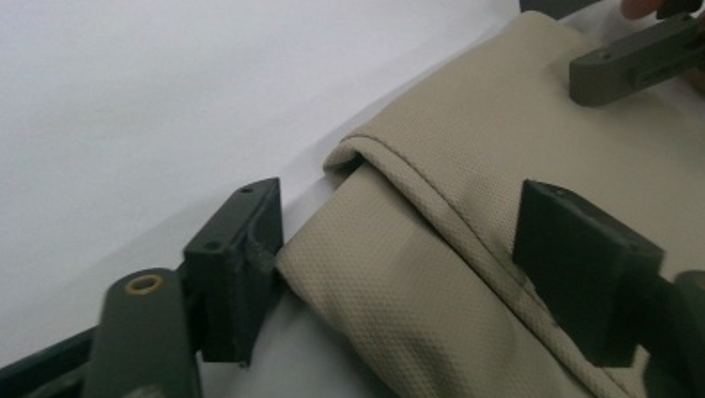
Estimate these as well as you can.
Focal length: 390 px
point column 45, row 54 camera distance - 0.116m
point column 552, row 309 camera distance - 0.081m
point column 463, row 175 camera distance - 0.115m
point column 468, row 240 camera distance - 0.100m
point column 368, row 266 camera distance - 0.091m
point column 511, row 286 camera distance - 0.094m
